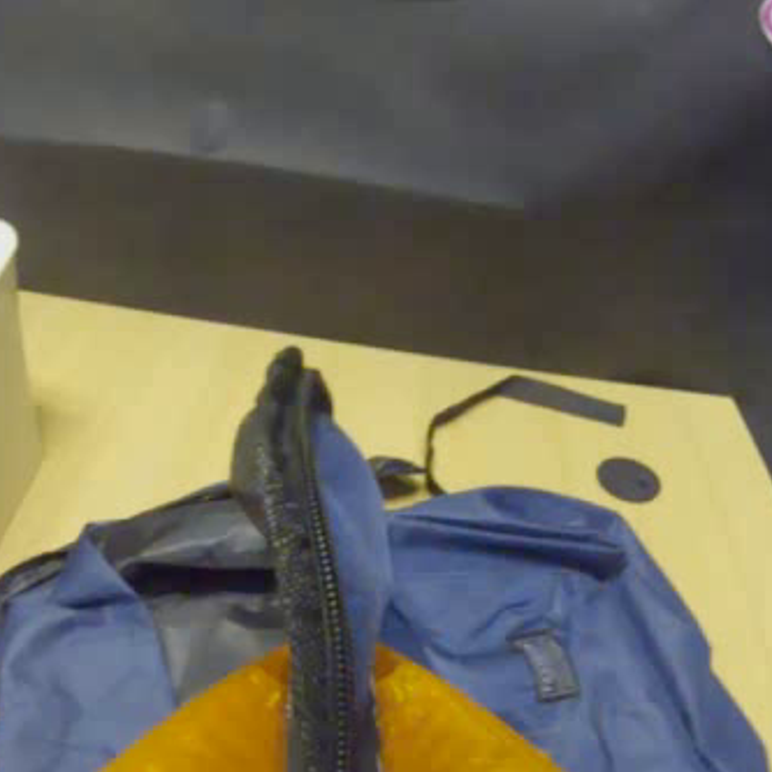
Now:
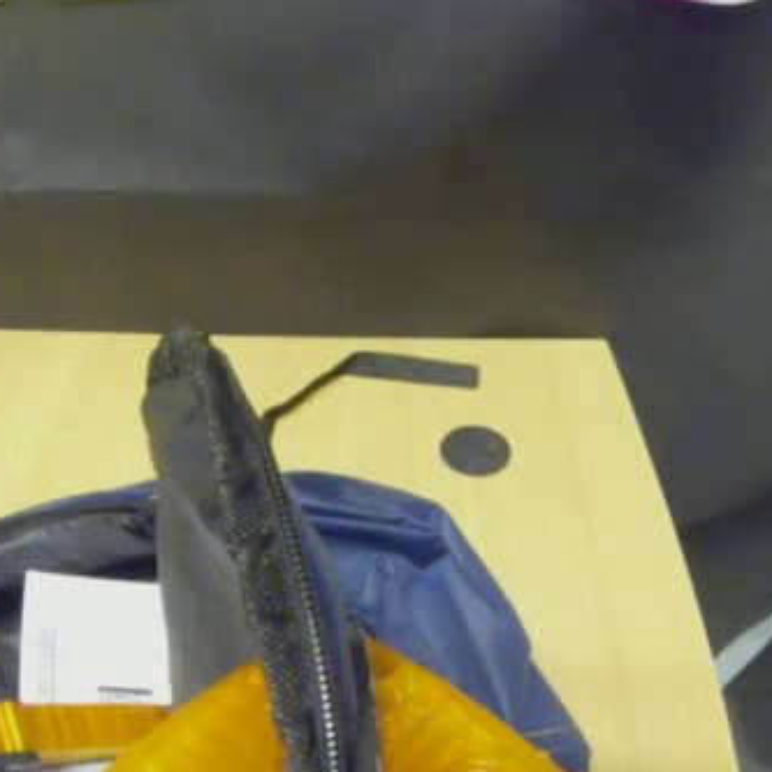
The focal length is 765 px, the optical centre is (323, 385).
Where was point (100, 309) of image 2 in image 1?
[271, 294]
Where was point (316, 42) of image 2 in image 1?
[552, 65]
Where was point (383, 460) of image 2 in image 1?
[549, 478]
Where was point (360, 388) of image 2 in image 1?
[514, 410]
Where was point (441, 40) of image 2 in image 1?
[666, 82]
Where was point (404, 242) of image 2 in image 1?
[585, 271]
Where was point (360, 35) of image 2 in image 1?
[594, 65]
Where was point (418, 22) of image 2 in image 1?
[649, 62]
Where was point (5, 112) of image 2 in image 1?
[214, 80]
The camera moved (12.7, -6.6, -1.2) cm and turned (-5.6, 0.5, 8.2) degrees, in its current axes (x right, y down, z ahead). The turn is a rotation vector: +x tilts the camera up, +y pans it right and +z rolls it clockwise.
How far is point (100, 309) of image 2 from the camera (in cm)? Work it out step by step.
Match in image 1: (271, 294)
Lens distortion: too large to triangulate
Depth by eye ≈ 71.1 cm
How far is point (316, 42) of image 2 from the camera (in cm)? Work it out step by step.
Match in image 1: (552, 65)
Lens distortion: too large to triangulate
Depth by eye ≈ 48.9 cm
